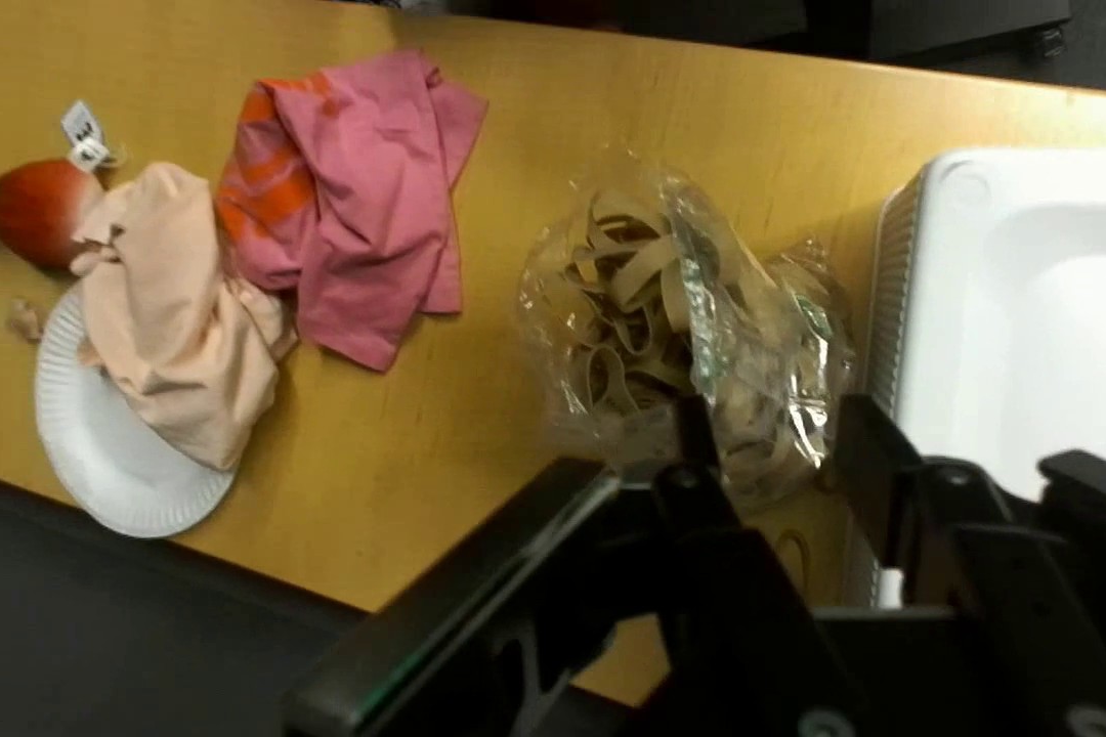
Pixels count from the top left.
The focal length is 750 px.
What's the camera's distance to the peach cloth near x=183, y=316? About 53 centimeters from the camera.
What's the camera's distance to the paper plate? About 64 centimeters from the camera.
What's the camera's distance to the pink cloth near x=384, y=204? About 52 centimeters from the camera.
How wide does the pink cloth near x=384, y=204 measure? roughly 17 centimeters
